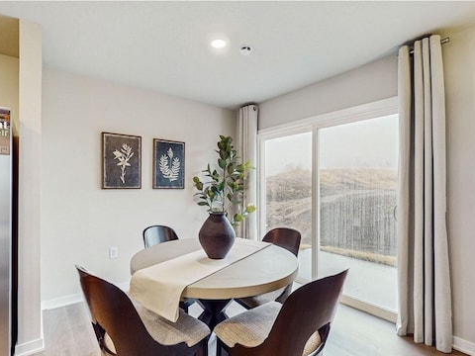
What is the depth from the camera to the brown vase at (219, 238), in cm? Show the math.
Edges: (217, 212), (217, 259)
Real size parallel to the image plane: about 29.3 cm
Size in the image = 259 - 212 = 47 px
Focal length: about 280 px
Distance = focal length * real size / size in the image = 280 * 29.3 / 47 = 174.6 cm
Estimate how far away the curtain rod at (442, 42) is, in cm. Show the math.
Edges: (409, 52), (450, 38)
Real size parallel to the image plane: about 32.1 cm
Size in the image = sqrt((450 - 409)^2 + (52 - 38)^2) = 43 px
Distance = focal length * real size / size in the image = 280 * 32.1 / 43 = 209.0 cm
